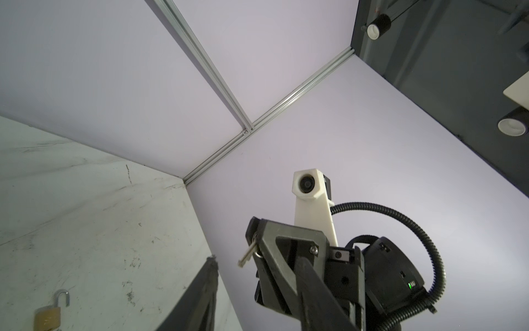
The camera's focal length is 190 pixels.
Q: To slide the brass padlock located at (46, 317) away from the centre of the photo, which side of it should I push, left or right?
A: right
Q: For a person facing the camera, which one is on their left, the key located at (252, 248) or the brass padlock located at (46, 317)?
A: the key
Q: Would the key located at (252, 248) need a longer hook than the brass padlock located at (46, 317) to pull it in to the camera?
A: no
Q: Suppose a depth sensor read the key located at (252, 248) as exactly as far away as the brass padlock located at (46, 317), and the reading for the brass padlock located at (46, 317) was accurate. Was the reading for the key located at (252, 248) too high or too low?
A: too high
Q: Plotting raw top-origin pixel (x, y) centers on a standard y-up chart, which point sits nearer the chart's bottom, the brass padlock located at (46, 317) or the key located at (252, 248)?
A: the key
